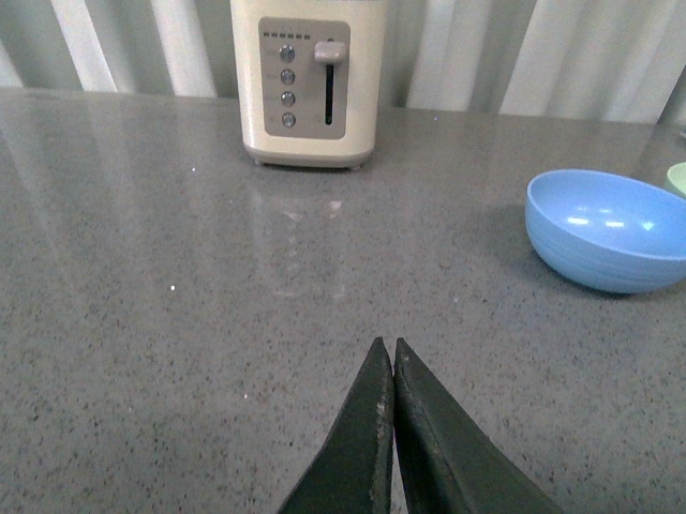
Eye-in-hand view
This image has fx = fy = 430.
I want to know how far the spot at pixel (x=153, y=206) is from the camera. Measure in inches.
16.1 inches
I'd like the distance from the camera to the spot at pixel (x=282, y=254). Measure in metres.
0.350 metres
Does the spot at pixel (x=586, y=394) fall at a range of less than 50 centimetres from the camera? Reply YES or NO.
YES
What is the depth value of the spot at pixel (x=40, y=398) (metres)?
0.228 metres
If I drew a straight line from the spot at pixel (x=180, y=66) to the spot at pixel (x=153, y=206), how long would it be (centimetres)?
38.1 centimetres
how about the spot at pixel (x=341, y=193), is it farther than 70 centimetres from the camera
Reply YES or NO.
NO
